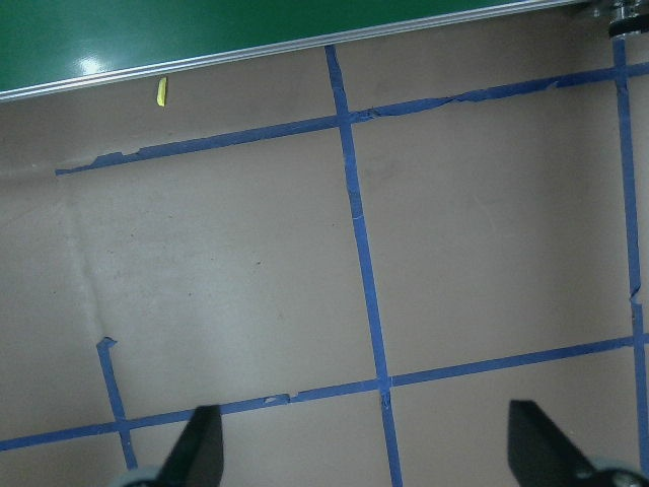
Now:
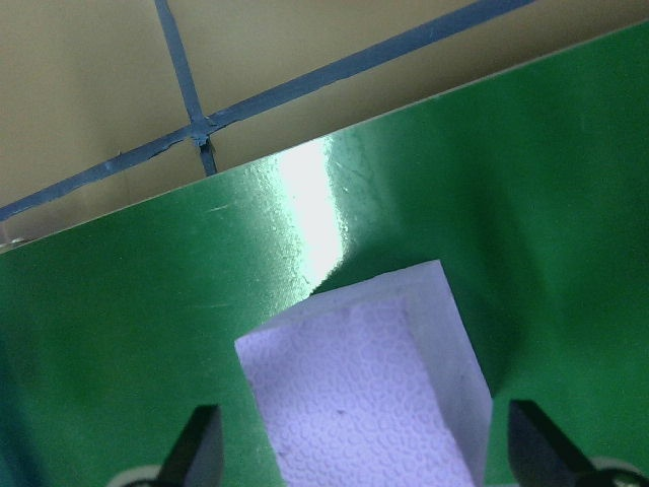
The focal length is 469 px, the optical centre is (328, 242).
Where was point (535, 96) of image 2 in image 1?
out of view
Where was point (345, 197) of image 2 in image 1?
out of view
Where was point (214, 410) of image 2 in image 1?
on the gripper
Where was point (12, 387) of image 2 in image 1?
out of view
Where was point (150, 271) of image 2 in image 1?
out of view
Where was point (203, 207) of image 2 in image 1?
out of view
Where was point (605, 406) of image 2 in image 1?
[232, 18]
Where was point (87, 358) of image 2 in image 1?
out of view
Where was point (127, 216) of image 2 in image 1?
out of view
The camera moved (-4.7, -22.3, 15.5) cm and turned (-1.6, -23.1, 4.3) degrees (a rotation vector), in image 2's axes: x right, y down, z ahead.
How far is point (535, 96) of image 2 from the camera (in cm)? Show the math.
Same point in image 1: out of view, so can't triangulate
Depth ≈ 15.7 cm
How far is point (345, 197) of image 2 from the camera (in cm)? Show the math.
Same point in image 1: out of view, so can't triangulate
Depth ≈ 18.8 cm
